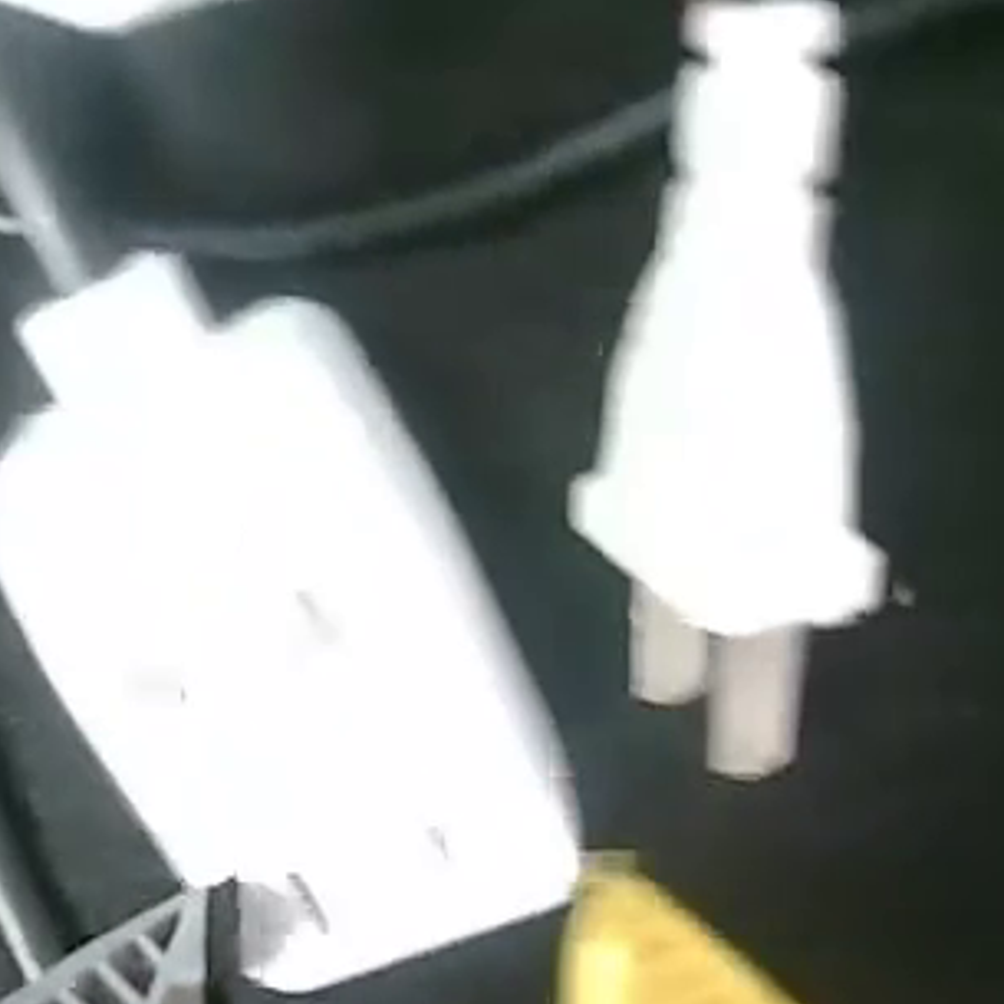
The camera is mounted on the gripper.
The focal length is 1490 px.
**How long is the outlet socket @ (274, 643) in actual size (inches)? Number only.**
2.3

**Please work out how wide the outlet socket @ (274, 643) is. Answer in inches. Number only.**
1.3

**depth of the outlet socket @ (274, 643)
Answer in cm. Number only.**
11.5

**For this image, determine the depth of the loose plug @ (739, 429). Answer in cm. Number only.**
10.3

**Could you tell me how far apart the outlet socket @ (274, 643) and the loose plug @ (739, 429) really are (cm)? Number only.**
3.7

